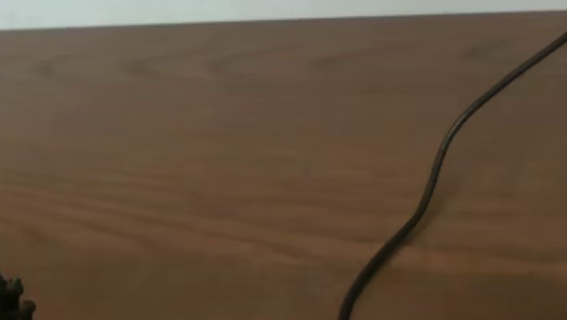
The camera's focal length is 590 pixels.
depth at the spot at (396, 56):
52.6 cm
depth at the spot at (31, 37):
70.7 cm
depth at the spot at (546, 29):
52.5 cm
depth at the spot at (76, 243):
38.7 cm
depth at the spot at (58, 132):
50.7 cm
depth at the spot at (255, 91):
51.5 cm
